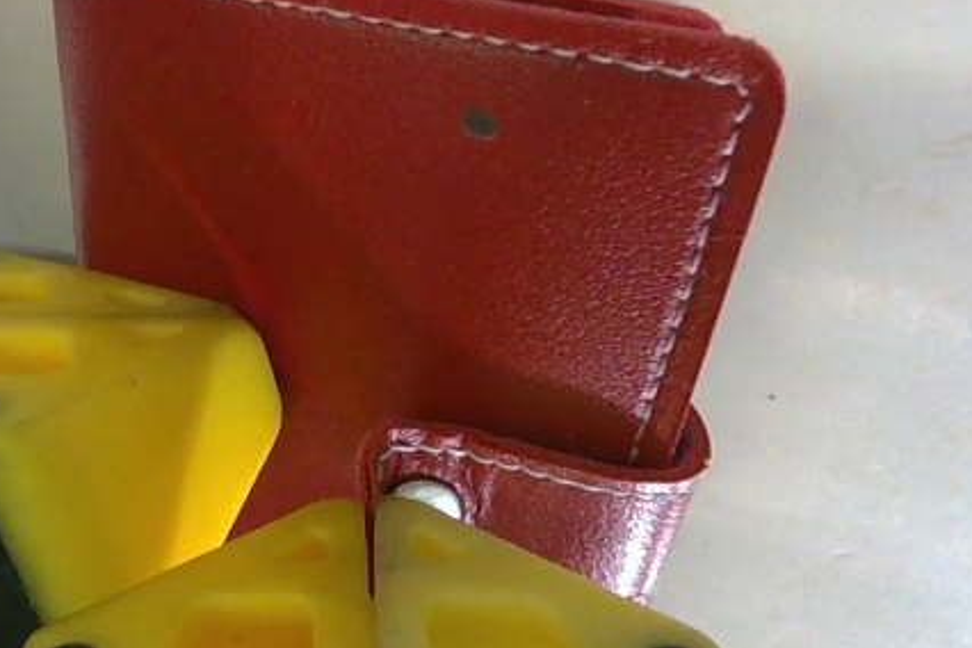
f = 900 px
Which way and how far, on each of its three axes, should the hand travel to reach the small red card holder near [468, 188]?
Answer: 9 mm right, 38 mm up, 8 mm forward
